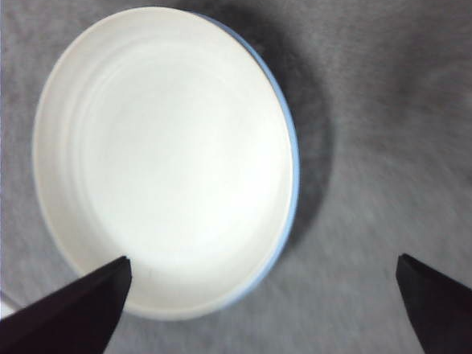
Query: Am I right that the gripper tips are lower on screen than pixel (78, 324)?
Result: no
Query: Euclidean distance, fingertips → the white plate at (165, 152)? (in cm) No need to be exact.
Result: 16 centimeters
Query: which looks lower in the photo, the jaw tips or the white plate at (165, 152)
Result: the jaw tips
